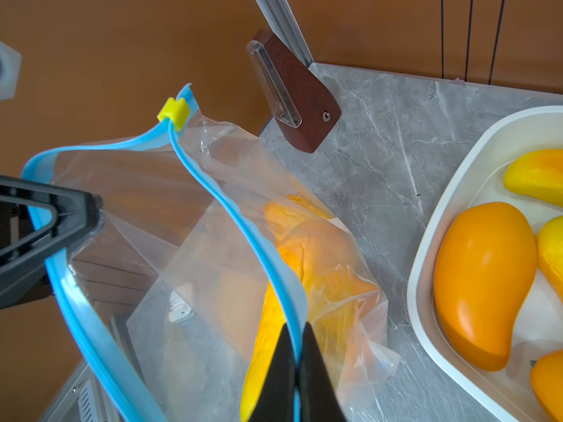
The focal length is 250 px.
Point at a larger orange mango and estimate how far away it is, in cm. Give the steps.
Position in the image: (486, 266)
Opposite edges: (458, 351), (506, 203)
Span in the image = sqrt((506 - 458)**2 + (351 - 203)**2) = 156 px
True span ~ 14.6 cm
Depth = focal length * true span / span in the image = 250 * 14.6 / 156 = 23.4 cm
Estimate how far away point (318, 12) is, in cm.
51.4
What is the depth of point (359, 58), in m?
0.549
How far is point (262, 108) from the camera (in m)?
0.641
